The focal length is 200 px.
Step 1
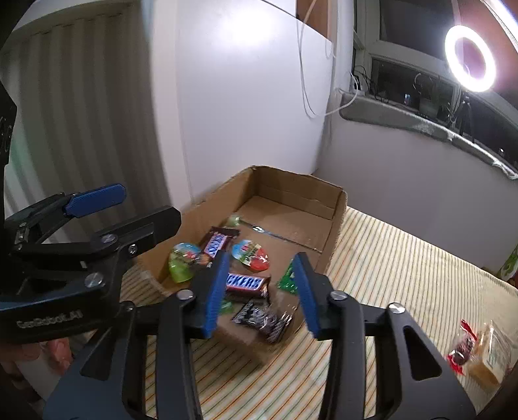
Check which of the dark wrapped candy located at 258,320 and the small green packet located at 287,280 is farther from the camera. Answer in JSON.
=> {"answer": "small green packet"}
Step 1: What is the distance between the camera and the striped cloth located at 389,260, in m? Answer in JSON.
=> {"answer_m": 0.243}
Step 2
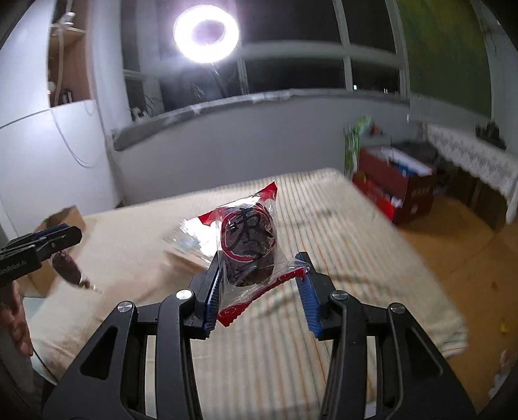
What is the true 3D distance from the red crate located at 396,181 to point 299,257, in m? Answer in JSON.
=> {"answer_m": 0.625}
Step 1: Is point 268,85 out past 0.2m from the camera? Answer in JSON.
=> {"answer": true}
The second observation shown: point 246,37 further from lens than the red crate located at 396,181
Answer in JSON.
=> {"answer": true}
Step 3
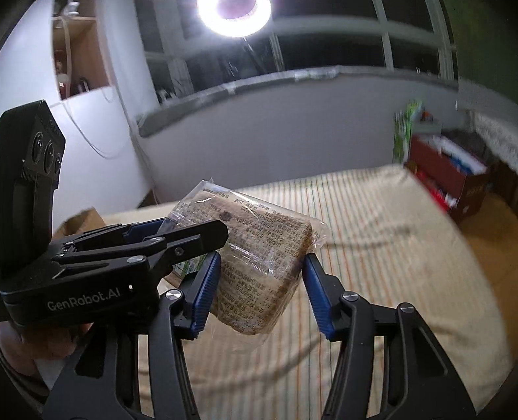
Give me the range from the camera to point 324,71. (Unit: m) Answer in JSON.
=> {"answer_m": 0.540}
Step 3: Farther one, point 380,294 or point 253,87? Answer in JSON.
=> {"answer": "point 253,87"}
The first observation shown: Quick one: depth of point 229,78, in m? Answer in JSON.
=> {"answer_m": 0.252}
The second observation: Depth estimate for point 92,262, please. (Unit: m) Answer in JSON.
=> {"answer_m": 0.260}
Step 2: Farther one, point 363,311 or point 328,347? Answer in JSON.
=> {"answer": "point 328,347"}
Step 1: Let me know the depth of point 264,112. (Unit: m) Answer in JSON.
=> {"answer_m": 0.360}
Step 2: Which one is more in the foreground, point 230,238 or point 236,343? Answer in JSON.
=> {"answer": "point 230,238"}
